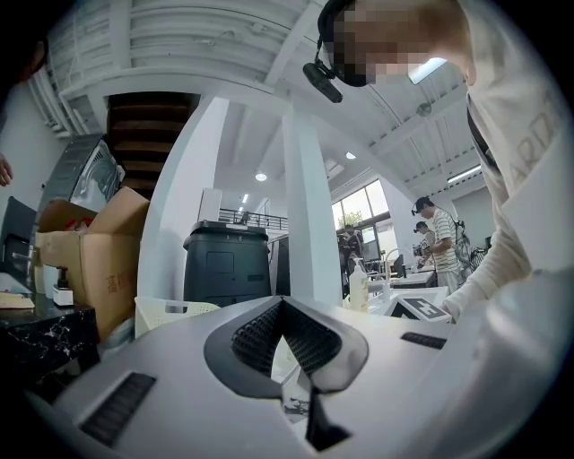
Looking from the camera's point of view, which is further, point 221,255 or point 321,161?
point 321,161

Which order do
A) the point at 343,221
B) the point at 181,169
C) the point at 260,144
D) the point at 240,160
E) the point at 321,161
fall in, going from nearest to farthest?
the point at 181,169
the point at 321,161
the point at 260,144
the point at 240,160
the point at 343,221

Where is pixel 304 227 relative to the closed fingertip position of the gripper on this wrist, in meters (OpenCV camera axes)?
(0.097, -0.069, 0.649)

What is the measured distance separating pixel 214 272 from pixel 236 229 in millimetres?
280

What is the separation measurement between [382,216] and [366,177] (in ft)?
6.462

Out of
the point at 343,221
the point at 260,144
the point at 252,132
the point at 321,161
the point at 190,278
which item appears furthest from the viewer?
the point at 343,221

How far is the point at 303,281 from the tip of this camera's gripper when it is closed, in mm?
657

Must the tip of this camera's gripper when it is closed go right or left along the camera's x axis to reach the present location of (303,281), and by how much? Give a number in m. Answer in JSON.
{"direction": "right", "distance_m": 0.089}

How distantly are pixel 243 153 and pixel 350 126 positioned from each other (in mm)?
4618

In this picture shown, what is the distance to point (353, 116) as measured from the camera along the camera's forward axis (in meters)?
1.450

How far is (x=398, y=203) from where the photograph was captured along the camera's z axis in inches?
175.60

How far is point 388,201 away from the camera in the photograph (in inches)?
190.99

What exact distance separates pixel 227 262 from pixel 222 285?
13.9 cm

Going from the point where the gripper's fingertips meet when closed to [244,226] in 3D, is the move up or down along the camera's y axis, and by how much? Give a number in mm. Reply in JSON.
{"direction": "up", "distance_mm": 76}

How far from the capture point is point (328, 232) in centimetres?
77.5

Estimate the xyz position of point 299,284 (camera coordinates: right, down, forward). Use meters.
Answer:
(0.076, 0.320, 0.755)

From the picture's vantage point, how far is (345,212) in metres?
7.120

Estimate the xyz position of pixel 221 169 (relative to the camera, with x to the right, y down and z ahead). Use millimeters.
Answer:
(-2805, -2644, 5319)

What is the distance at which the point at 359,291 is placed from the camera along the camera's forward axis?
2.093 feet

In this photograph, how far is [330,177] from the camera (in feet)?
20.720

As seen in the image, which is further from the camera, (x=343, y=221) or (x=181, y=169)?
(x=343, y=221)

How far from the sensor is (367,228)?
6059 mm

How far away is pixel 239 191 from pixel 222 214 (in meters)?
1.259

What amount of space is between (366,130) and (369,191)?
5126 millimetres

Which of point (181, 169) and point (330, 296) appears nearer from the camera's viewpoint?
point (330, 296)

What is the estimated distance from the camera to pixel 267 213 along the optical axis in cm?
616.9

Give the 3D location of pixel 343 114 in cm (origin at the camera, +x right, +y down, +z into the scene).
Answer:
(79.1, -158.5, 142.6)
